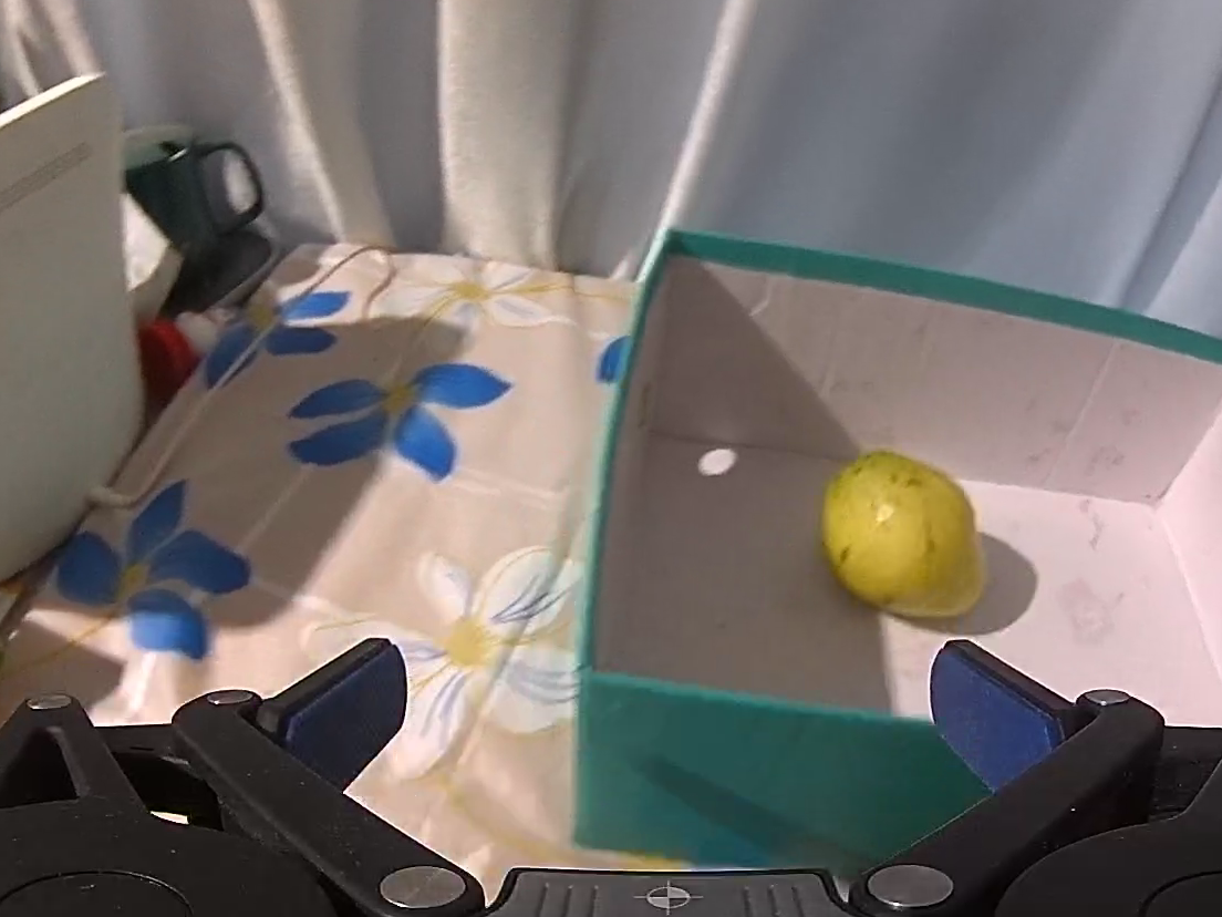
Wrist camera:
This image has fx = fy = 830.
Wider than 10 cm? I mean the yellow-green fruit located at (899, 533). Reply YES or NO.
Answer: NO
Out of the yellow-green fruit located at (899, 533) and the dark green mug, which is closer in?
Answer: Closer: the yellow-green fruit
How far is the teal box located at (1176, 547) away from the yellow-green fruit located at (899, 533)?
Answer: About 19.6 cm apart.
Quick one: depth of the teal box?
Answer: Roughly 36.5 cm from the viewpoint.
